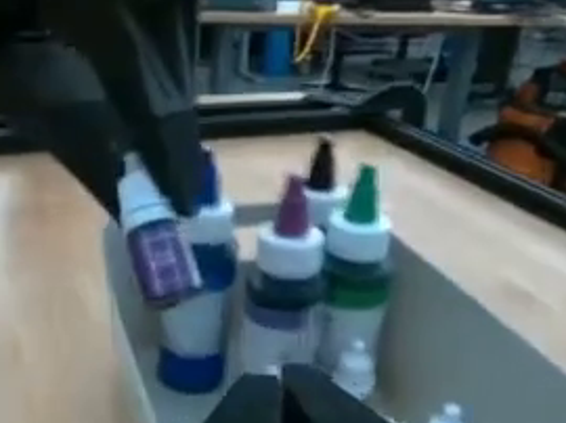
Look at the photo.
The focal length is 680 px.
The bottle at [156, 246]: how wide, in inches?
0.6 in
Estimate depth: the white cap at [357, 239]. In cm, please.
28.5 cm
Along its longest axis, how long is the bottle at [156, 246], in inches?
1.8 in
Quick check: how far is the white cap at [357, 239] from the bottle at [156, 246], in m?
0.111 m
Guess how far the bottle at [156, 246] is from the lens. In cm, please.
20.5 cm
